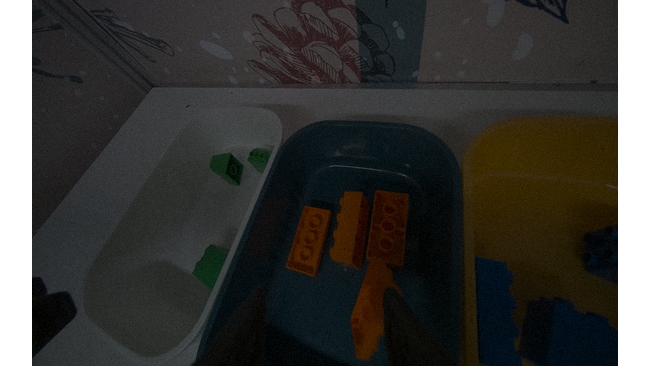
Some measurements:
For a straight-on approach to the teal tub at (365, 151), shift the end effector 5 centimeters right and 1 centimeter up.
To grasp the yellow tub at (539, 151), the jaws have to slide right.
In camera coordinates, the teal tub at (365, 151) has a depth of 23 centimeters.
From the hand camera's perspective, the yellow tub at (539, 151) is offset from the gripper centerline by 3 centimeters up.
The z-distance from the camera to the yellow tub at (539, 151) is 17 centimeters.
